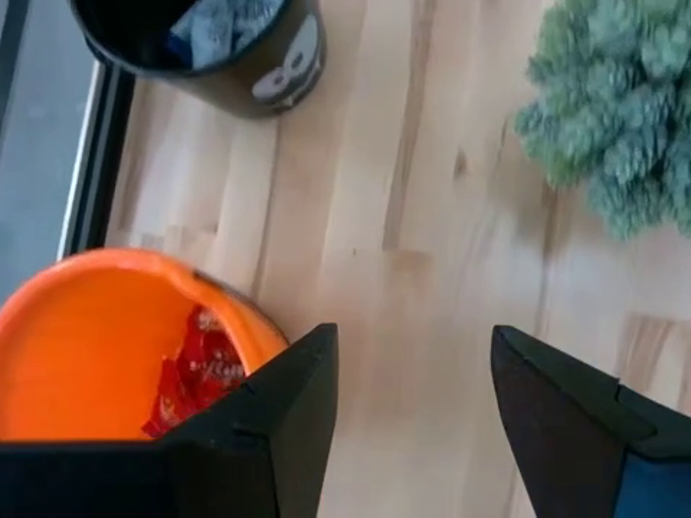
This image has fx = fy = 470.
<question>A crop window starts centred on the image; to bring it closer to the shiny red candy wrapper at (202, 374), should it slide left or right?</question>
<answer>left</answer>
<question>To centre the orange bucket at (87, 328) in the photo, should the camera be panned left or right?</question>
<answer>left</answer>
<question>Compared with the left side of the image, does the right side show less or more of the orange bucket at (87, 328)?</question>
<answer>less</answer>
